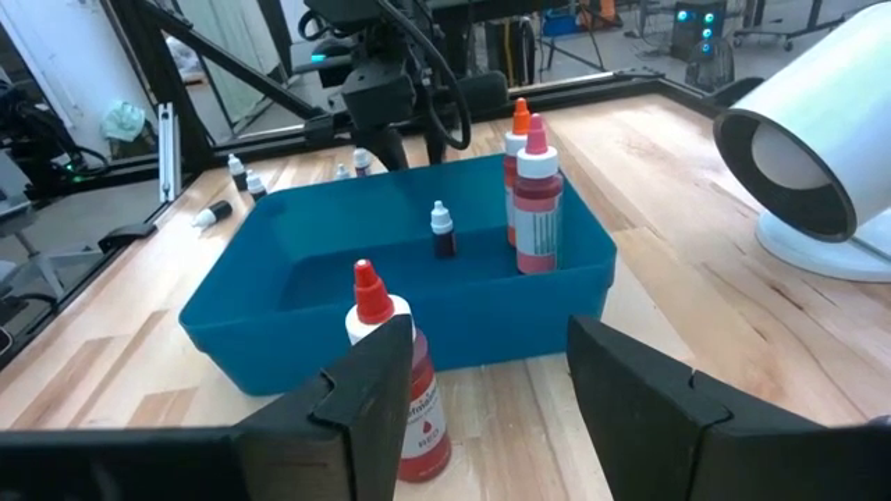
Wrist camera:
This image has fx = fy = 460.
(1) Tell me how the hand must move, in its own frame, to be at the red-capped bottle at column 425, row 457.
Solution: You'd move 2 cm left, 11 cm down and 7 cm forward.
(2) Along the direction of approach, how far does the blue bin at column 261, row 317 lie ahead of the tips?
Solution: Still 12 cm.
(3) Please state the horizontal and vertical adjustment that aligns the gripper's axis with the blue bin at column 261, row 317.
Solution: The alignment correction needed for the blue bin at column 261, row 317 in the gripper's frame is 11 cm left and 6 cm down.
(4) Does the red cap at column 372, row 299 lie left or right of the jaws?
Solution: Left.
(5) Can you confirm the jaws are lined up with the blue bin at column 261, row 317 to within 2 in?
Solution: no
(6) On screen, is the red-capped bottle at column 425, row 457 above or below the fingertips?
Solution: The red-capped bottle at column 425, row 457 appears below the fingertips in the photo.
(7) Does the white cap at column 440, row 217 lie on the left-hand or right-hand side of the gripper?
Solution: Easy: left.
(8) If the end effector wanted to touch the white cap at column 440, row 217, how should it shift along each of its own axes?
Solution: The TCP reaches the white cap at column 440, row 217 after a tool-frame translation of 1 cm left, 5 cm down and 26 cm forward.
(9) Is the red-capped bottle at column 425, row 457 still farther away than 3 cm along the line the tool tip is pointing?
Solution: yes
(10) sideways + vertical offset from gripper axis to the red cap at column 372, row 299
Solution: To line the gripper up with the red cap at column 372, row 299 in its own frame, it should move 4 cm left and 2 cm down.
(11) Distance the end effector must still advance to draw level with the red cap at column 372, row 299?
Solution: It's 6 cm.
